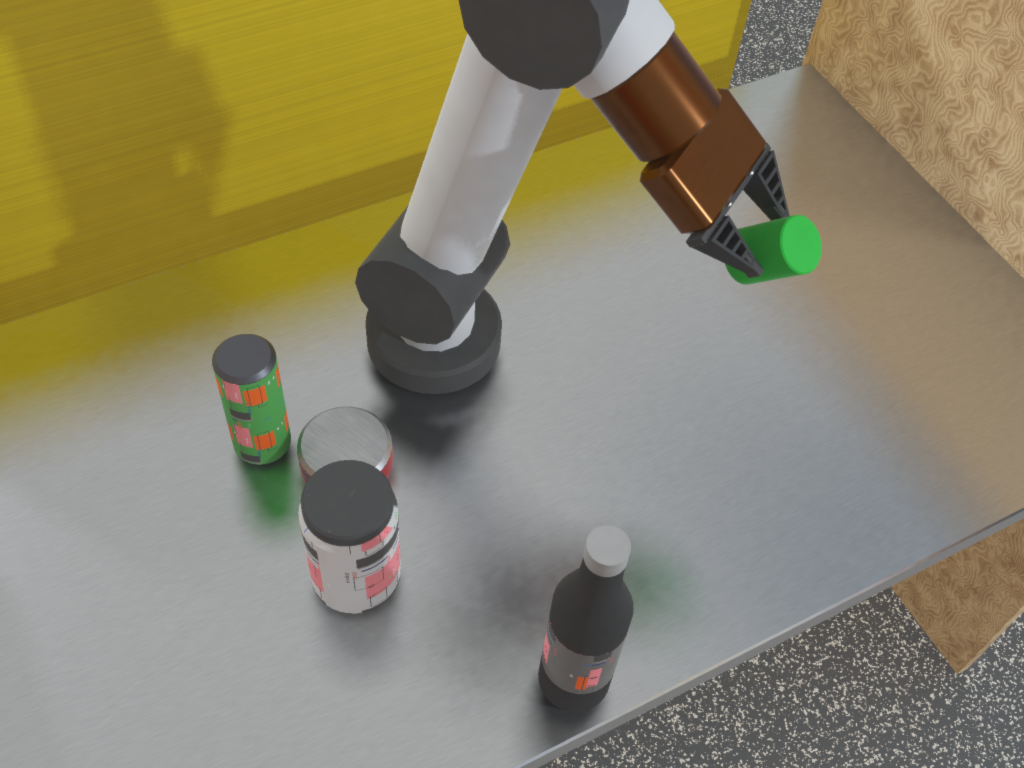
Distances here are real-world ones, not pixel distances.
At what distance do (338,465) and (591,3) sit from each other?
15.96 inches

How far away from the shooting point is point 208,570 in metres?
0.99

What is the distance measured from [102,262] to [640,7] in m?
0.82

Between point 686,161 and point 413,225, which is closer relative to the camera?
point 686,161

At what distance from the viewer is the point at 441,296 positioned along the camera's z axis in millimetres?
993

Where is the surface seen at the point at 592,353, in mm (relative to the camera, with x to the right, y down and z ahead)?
(81, -31, 1154)

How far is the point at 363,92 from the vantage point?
1335mm

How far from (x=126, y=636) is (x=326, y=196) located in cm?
65.8

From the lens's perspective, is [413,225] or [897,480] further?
[897,480]

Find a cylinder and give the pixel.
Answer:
(781, 248)

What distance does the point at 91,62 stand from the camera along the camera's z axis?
1138 mm

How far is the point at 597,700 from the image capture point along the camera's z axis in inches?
36.67

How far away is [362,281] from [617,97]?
1.139ft

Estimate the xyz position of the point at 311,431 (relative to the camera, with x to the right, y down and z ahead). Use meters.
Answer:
(-0.181, 0.043, 1.040)

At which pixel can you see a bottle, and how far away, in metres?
(588,624), 0.816 metres

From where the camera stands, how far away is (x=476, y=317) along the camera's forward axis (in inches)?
44.42

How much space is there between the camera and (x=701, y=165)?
79.8 centimetres

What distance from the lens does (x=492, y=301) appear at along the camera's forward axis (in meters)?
1.14

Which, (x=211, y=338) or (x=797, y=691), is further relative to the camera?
(x=797, y=691)
